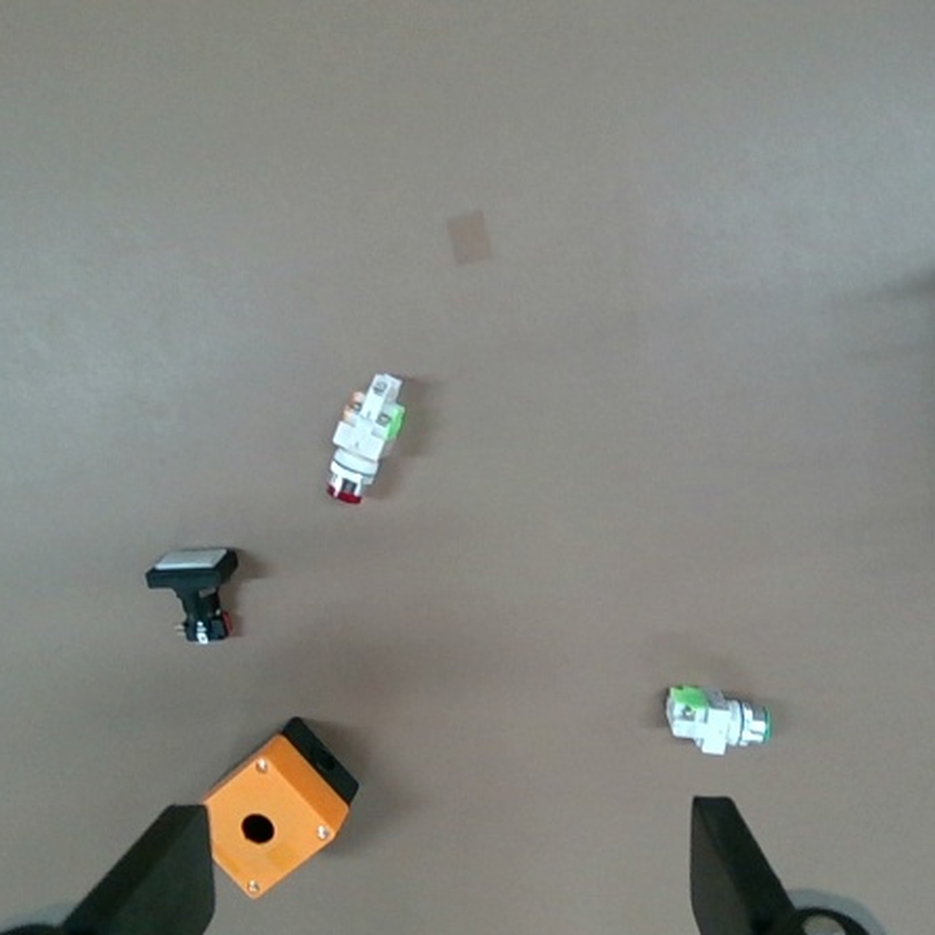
<question>Please report the left/right offset of the black-bodied button at (200, 588) from the gripper. No need to be exact.</question>
<answer>Left: 189 mm</answer>
<question>Tell me the sideways offset of the orange box at (279, 808) relative to the end effector. No need to be exact.</question>
<answer>Left: 135 mm</answer>
<question>With respect to the gripper, is the white-green part without red cap at (718, 720) located on the left or on the right?</question>
<answer>Right</answer>
<question>How far forward is the orange box at (279, 808), measured from the fingertips along where the gripper points? No need to be exact.</question>
<answer>Roughly 338 mm</answer>
<question>What is the depth gap between the gripper fingertips and the black-bodied button at (200, 588), along the approach direction only? No need to be exact.</question>
<answer>Roughly 359 mm</answer>
